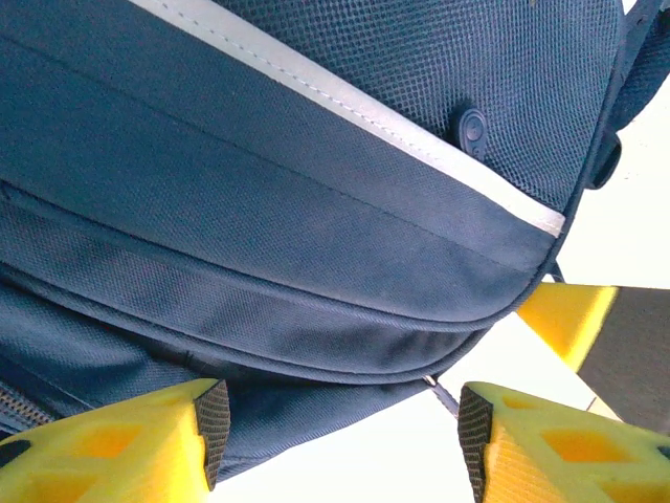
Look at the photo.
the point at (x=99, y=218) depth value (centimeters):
10.7
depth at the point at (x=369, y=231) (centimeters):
13.2
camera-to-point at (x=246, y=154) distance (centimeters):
11.0
